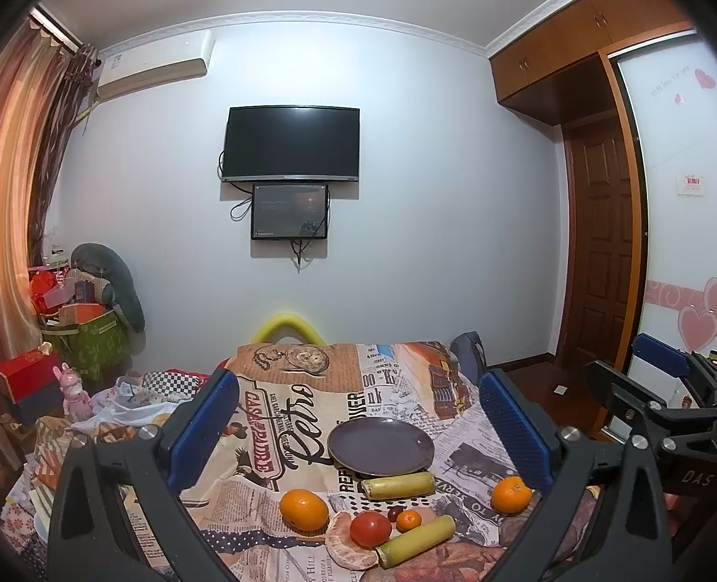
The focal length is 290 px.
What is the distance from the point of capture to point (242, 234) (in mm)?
1428

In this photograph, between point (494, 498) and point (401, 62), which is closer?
point (494, 498)

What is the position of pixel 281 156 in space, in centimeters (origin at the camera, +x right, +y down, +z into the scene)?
(-39.6, -69.2, 133.8)

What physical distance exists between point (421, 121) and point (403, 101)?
171mm

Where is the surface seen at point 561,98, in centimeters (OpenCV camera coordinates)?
(137.6, -129.8, 125.5)

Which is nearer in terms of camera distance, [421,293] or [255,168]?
[255,168]

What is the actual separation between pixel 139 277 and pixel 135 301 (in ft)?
0.493

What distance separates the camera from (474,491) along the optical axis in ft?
1.158

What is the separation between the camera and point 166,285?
4.471ft

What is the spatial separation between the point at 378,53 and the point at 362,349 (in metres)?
1.773

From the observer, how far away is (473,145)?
1625 mm

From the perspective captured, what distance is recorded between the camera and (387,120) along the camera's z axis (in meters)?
1.487

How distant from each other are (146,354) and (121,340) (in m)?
0.210

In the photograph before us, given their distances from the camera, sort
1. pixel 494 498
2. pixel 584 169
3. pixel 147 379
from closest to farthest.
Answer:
pixel 494 498 → pixel 147 379 → pixel 584 169

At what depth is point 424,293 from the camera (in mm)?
1709

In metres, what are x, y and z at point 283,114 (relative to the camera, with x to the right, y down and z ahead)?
(-0.402, -0.944, 1.300)

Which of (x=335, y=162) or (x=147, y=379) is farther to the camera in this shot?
(x=335, y=162)

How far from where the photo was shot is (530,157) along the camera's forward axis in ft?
5.711

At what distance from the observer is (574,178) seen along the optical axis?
5.497 ft

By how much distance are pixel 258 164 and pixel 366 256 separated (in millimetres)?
766

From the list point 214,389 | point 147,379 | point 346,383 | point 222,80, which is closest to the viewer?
point 214,389

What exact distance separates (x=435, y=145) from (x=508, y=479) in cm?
173.6

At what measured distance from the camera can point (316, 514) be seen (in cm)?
28.2
